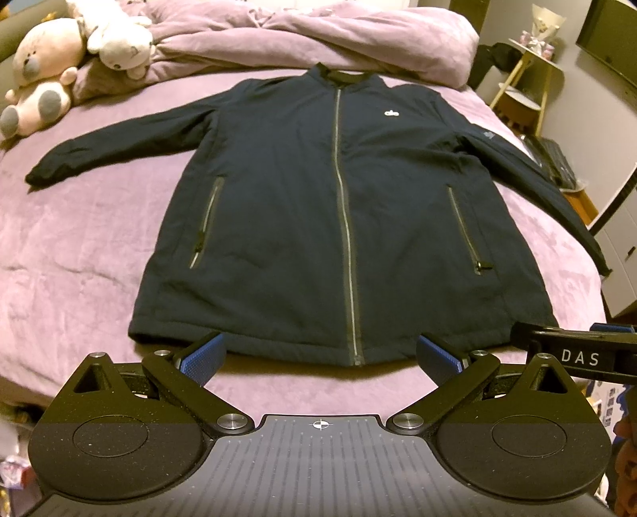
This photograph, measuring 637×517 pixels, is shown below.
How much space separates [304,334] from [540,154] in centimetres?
206.4

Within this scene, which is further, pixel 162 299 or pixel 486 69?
pixel 486 69

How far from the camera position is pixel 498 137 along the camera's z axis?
555mm

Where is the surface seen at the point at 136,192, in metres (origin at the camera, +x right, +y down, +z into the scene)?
(-0.292, -0.113, 0.403)

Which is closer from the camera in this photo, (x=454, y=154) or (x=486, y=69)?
(x=454, y=154)

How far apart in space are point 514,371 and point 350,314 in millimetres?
236

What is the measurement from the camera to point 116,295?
308 mm

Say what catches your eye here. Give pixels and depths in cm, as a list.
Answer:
- dark navy jacket [342,207]: 39.0 cm
- pink bed cover [80,254]: 32.7 cm
- rumpled pink duvet [318,35]: 67.0 cm

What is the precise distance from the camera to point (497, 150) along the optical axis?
49.7 centimetres

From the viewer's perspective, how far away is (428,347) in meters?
0.119

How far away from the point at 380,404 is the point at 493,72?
2.518 meters

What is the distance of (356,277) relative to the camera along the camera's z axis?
0.335 meters

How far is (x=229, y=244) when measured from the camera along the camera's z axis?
0.337m

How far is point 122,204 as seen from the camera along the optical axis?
38.7 cm

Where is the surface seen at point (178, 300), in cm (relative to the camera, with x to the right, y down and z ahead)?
(-14.5, 3.8, 28.3)

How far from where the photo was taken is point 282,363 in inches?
11.51

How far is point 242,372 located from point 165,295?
0.370ft

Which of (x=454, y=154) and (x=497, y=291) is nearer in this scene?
(x=497, y=291)
